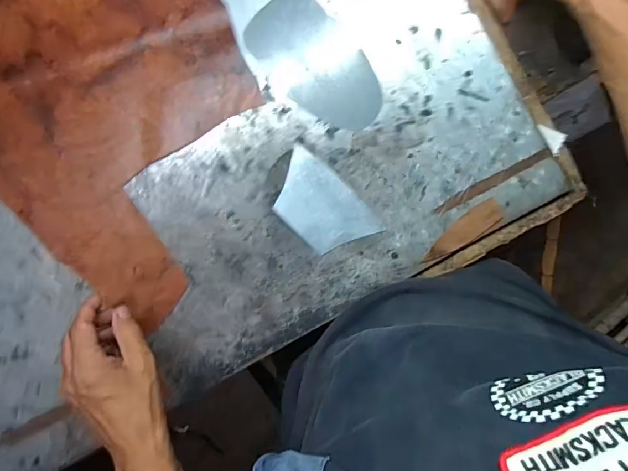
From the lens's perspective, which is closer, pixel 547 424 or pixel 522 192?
pixel 547 424

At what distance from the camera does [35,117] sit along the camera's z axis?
1.480ft

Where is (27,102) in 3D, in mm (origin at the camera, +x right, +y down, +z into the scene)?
(-294, -139, 447)

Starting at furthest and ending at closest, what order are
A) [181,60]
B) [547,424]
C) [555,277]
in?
[555,277] > [181,60] > [547,424]

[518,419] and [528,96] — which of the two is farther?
[528,96]

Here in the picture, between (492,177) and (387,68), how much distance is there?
165 millimetres

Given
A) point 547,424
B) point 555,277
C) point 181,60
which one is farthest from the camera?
point 555,277

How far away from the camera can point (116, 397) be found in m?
0.372

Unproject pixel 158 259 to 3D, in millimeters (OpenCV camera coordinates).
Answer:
(-163, 24, 464)

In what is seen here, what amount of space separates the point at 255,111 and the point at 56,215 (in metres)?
0.233

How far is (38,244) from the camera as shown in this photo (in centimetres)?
46.8

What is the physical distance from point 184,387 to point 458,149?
0.388 metres

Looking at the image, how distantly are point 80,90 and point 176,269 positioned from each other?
0.212 m

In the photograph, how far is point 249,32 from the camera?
452mm

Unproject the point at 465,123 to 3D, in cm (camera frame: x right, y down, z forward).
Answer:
(16.5, -12.3, 46.1)

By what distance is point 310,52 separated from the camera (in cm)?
45.7

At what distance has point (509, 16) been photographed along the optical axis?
18.87 inches

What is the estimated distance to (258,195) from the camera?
0.468 meters

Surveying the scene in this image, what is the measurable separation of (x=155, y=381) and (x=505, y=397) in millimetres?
290

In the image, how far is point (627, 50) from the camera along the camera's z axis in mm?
343

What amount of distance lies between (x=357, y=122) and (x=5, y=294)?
410mm

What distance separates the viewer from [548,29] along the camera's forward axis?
47.6 cm
